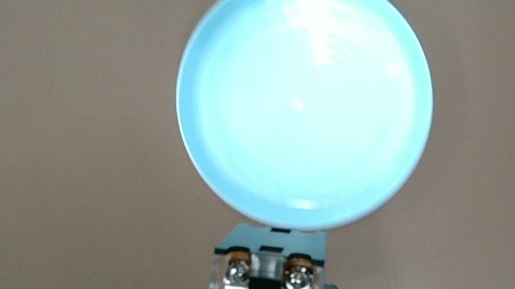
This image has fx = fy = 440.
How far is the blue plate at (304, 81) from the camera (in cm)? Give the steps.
True size ≈ 18.5 cm
Opposite edges: (176, 98), (431, 98)
Apparent size = 431 - 176 = 255 px
Distance from the camera = focal length * true size / apparent size = 440 * 18.5 / 255 = 31.9 cm
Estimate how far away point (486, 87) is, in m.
0.333
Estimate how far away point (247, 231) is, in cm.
13.6
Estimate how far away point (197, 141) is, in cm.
33.2
